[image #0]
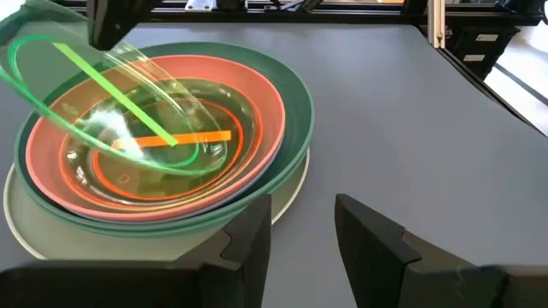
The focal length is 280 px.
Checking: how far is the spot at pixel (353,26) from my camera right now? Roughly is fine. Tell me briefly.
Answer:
The depth is 22in.
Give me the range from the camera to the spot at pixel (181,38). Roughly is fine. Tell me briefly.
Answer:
Depth: 19in.
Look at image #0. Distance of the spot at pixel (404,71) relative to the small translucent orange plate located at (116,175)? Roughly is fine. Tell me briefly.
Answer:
I'd say 16in.
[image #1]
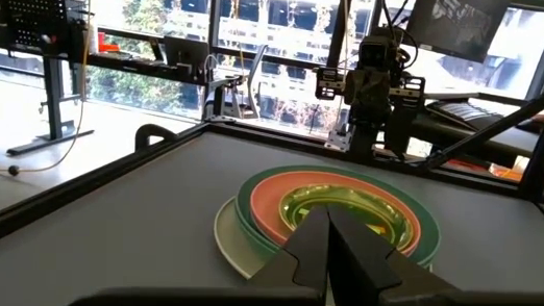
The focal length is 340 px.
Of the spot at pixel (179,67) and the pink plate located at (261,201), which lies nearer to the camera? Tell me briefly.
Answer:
The pink plate located at (261,201), it seems.
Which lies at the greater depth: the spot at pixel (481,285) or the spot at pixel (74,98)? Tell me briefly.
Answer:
It would be the spot at pixel (74,98).
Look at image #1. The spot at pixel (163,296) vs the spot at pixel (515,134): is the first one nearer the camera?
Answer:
Yep
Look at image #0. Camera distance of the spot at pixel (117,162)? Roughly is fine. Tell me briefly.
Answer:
The camera is 9in from the spot at pixel (117,162).
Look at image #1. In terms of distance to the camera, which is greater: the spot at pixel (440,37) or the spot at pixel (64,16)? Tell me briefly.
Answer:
The spot at pixel (64,16) is deeper.
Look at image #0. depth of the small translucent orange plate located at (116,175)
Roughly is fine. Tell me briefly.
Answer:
I'd say 8in.
